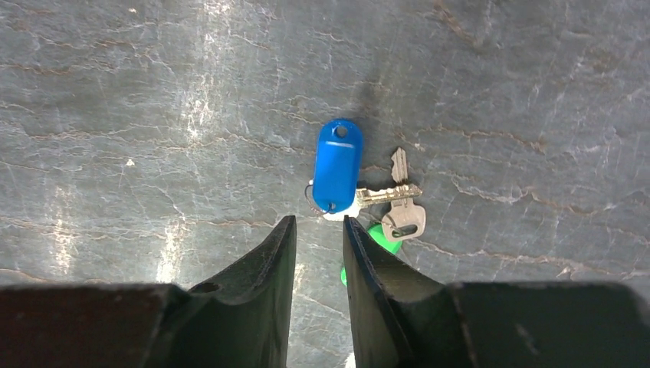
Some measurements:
[request] How far in front of the tool tip does the blue-tagged key at (337, 166) sit along the gripper's axis, ignoring sideways offset? Use a full sentence.
[reply] In the gripper's forward direction, the gap from the tips to the blue-tagged key at (337, 166) measures 28 mm.
[request] Lateral offset, tool tip to the small silver key at (405, 216)? Use a full sentence.
[reply] The lateral offset of the small silver key at (405, 216) from the gripper fingertips is 46 mm right.
[request] How far must the jaws travel forward to reach the level of the small silver key at (405, 216)? Use a full sentence.
[reply] To be level with the small silver key at (405, 216), the gripper must still advance 18 mm.
